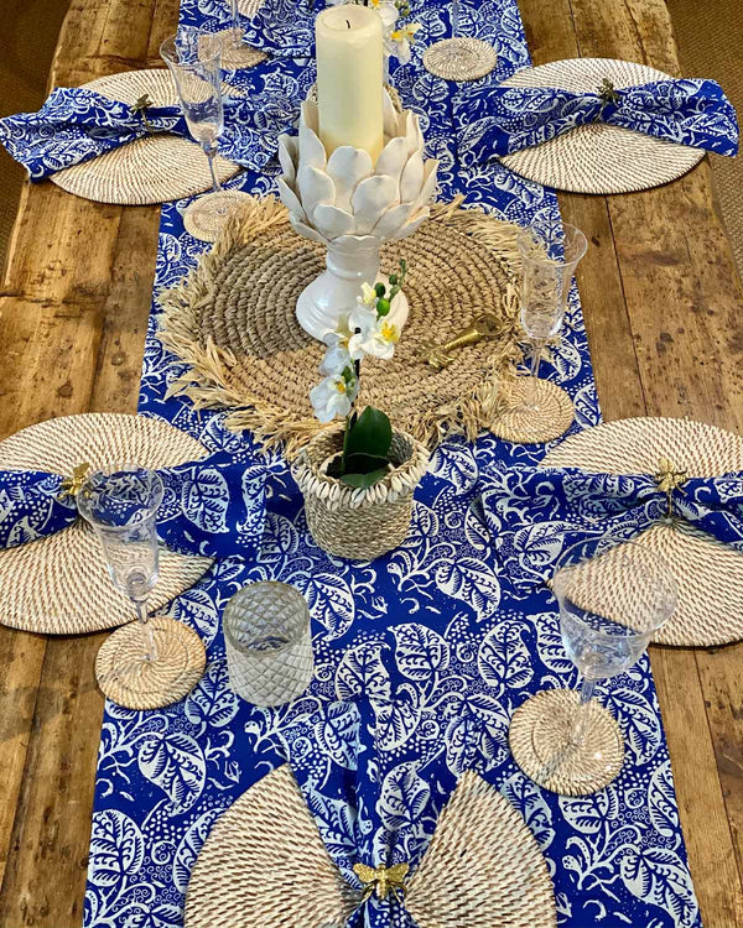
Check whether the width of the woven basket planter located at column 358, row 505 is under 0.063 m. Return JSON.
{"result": false}
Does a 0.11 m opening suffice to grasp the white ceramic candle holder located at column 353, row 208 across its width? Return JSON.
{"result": false}
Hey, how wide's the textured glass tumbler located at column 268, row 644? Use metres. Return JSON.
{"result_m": 0.09}
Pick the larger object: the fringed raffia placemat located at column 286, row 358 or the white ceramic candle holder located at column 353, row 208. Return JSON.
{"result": "fringed raffia placemat"}
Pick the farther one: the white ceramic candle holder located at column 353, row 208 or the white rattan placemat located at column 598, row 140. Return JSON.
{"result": "white rattan placemat"}
